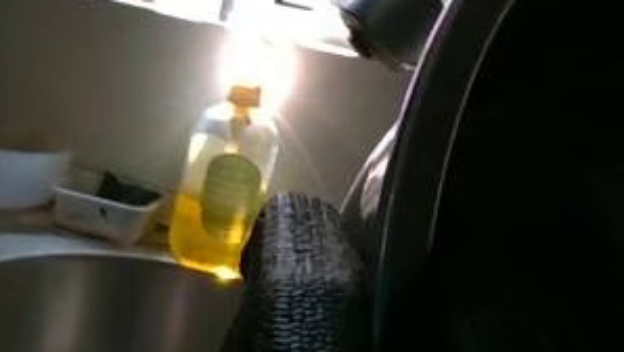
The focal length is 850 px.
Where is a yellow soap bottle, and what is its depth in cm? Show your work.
Pixel: (233, 145)
Endpoints: (201, 268), (249, 86)
Size in the image = √((249 − 201)² + (268 − 86)²) = 188 px
Physical size ≈ 14.8 cm
Distance from the camera = focal length × physical size ÷ size in the image = 850 × 14.8 ÷ 188 = 66.9 cm
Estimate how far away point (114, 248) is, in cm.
65.9
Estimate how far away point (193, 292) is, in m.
0.663
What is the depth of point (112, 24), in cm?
75.7
